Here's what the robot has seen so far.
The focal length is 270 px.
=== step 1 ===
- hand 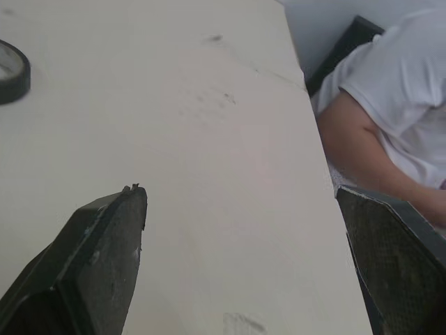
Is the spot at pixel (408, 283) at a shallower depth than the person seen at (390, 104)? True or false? true
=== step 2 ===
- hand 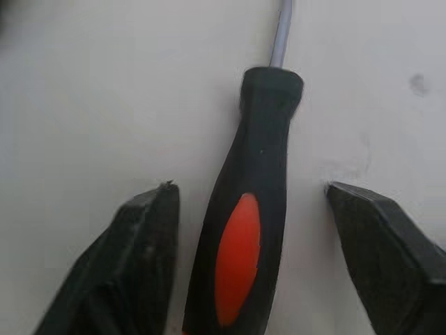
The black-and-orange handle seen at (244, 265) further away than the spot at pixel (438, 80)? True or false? false
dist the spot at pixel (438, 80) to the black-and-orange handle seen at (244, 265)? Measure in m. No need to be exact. 0.11 metres
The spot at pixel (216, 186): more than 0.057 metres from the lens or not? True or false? true
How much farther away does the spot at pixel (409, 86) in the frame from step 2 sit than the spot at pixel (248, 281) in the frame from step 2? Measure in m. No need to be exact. 0.04 metres
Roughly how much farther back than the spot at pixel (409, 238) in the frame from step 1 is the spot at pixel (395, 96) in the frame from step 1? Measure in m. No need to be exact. 0.44 metres
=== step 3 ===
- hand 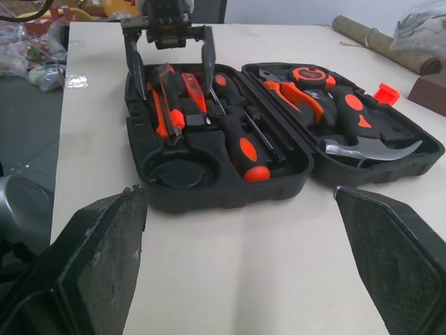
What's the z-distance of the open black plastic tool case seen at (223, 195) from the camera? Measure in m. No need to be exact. 0.19 metres
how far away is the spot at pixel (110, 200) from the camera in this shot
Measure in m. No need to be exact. 0.08 metres
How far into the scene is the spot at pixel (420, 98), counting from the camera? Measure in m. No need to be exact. 0.42 metres
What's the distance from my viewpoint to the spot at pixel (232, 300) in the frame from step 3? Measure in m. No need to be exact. 0.16 metres
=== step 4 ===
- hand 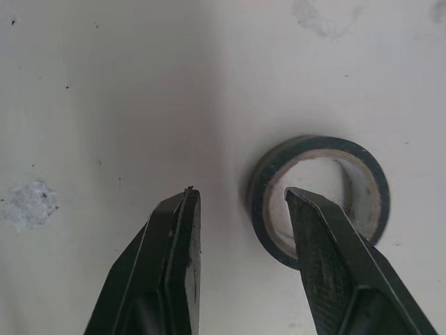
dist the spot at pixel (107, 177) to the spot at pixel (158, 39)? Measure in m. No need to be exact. 0.06 metres
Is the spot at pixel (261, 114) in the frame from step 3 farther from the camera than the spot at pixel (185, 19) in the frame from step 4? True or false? true
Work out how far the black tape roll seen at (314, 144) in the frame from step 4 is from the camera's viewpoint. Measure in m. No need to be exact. 0.10 metres
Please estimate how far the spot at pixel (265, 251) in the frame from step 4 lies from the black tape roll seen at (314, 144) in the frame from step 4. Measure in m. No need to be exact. 0.05 metres
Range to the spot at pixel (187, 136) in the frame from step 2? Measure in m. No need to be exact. 0.11 metres
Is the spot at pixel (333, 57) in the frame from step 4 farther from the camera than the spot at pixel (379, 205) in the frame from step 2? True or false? true
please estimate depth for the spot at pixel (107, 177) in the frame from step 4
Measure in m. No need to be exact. 0.11 metres
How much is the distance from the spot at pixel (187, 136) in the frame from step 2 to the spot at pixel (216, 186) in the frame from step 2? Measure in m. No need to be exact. 0.03 metres
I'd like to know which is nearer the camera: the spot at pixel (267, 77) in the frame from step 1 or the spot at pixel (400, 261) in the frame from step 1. the spot at pixel (400, 261) in the frame from step 1
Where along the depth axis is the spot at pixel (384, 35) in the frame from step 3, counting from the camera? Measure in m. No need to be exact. 0.63 metres
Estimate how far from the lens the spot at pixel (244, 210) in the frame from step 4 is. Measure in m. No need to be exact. 0.11 metres
